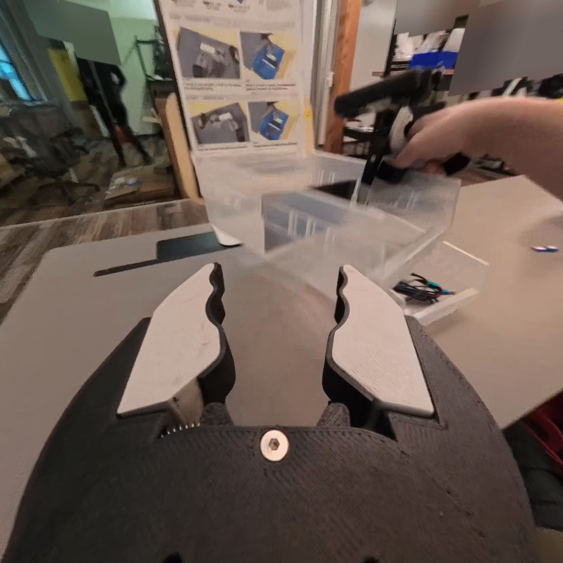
- the point at x=282, y=169 z distance from camera (cm): 43.0
- range the point at x=504, y=360 to the point at x=376, y=403 (cm): 48.9
- closer one (the point at x=376, y=403, the point at x=358, y=125): point at x=376, y=403
- greater camera distance (the point at x=504, y=360, the point at x=447, y=110): point at x=504, y=360
- sensor-to-point at x=327, y=35 distance (cm): 367.2
- estimated 3D distance, the point at x=327, y=35 to the point at x=358, y=125 (cm): 254.4
